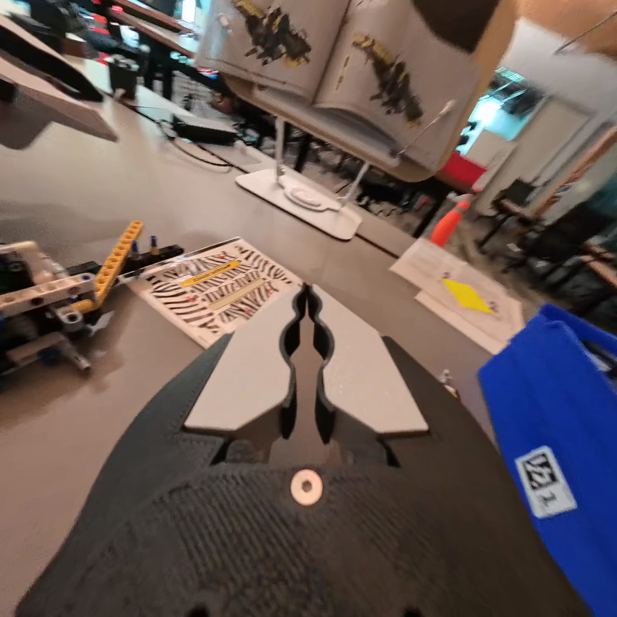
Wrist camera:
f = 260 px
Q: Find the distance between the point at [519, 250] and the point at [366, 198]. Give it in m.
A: 4.265 m
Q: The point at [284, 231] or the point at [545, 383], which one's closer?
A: the point at [545, 383]
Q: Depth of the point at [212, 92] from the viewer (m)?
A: 4.036 m
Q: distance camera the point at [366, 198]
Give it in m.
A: 2.355 m
